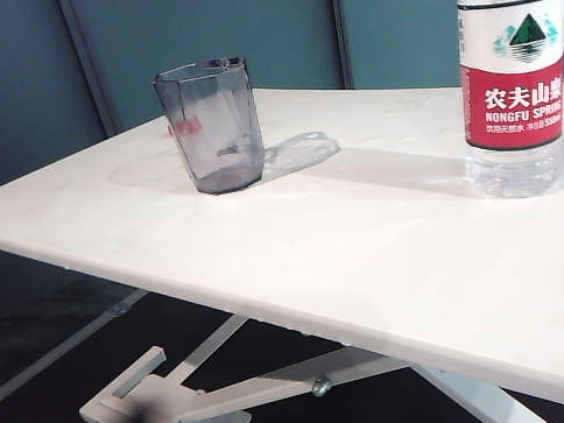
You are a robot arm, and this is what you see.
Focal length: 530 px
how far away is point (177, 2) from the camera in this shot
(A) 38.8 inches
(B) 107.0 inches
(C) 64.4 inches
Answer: C
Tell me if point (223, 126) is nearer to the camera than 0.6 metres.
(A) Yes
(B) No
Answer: A
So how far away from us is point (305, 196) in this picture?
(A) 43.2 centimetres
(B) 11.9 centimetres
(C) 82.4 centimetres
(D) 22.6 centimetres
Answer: A
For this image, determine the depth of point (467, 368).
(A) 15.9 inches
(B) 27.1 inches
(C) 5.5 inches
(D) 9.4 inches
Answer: D
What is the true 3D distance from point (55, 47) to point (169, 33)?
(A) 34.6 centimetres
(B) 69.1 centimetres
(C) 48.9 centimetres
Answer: A
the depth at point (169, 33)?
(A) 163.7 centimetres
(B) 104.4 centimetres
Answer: A
